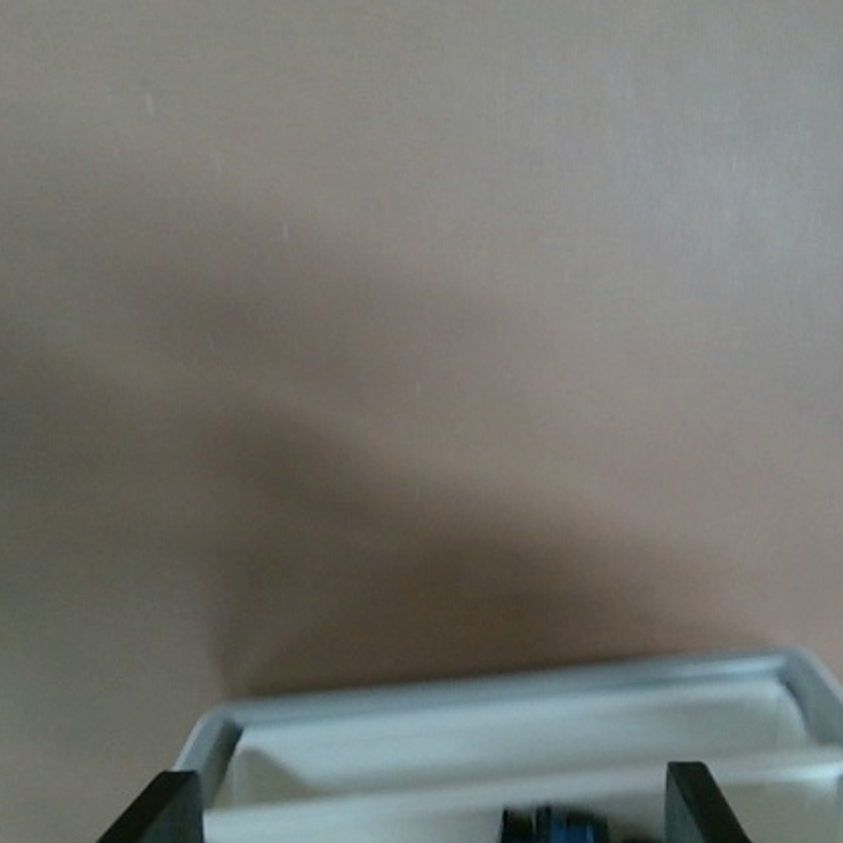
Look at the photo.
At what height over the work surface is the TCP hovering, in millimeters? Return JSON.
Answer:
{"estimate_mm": 185}
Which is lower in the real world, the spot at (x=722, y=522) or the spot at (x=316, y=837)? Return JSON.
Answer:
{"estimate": "spot at (x=722, y=522)"}
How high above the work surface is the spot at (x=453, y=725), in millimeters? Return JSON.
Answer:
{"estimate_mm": 23}
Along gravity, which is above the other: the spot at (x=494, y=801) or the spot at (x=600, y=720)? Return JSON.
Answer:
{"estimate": "spot at (x=494, y=801)"}
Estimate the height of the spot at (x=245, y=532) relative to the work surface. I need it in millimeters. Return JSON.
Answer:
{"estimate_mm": 0}
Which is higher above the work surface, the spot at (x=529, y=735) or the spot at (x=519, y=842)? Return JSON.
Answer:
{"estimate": "spot at (x=519, y=842)"}
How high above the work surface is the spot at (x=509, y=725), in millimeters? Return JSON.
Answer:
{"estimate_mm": 25}
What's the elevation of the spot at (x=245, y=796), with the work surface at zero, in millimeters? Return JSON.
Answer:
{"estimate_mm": 46}
